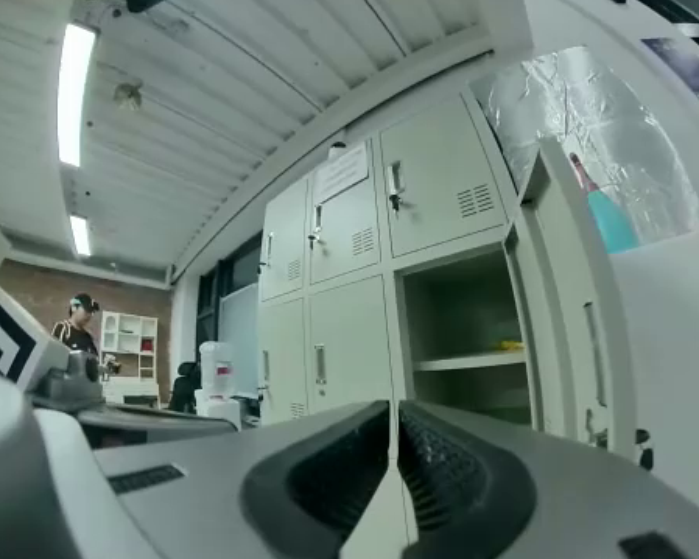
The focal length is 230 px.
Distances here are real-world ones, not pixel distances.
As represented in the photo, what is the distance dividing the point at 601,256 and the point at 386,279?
0.43 m

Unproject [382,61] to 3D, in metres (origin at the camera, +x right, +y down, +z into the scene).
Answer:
(0.156, -1.461, 1.235)

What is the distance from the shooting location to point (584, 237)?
0.412 ft

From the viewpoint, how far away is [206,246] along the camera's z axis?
3001mm

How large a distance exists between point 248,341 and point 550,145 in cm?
280.2

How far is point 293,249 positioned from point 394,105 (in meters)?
1.25

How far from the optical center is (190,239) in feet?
10.56

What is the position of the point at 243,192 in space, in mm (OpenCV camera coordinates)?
(-1100, -880, 2300)

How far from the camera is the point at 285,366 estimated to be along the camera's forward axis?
736 mm

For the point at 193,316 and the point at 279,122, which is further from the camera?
the point at 193,316

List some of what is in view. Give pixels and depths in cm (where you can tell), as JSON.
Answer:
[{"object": "person", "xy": [81, 323]}, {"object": "door", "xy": [579, 299], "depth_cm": 15.0}]

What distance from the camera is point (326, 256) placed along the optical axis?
0.69 metres

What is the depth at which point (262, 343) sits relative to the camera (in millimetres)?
851

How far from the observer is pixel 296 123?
67.87 inches

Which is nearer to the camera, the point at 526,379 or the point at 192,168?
the point at 526,379

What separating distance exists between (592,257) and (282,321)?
793mm

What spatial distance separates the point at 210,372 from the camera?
68.47 inches
